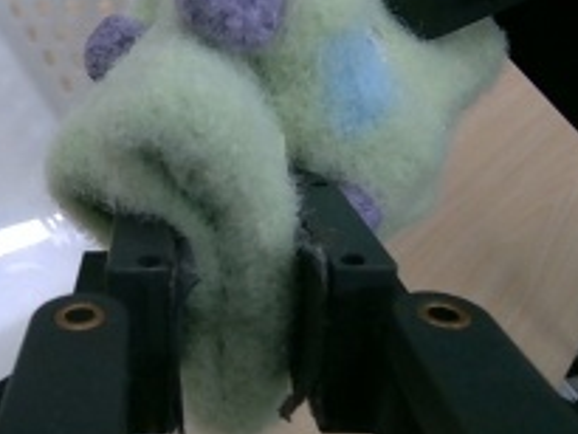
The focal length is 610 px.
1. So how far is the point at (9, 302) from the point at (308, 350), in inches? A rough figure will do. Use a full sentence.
The real-world distance between the point at (9, 302) and the point at (308, 350) is approximately 7 in.
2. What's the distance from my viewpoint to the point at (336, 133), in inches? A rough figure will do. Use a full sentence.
The point at (336, 133) sits 4 in from the camera.
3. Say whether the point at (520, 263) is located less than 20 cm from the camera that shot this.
No.
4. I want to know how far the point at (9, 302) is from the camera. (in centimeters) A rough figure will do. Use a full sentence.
The range from the camera to the point at (9, 302) is 22 cm.
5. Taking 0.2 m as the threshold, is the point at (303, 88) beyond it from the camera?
No.
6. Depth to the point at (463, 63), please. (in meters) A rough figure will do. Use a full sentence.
The point at (463, 63) is at a depth of 0.13 m.
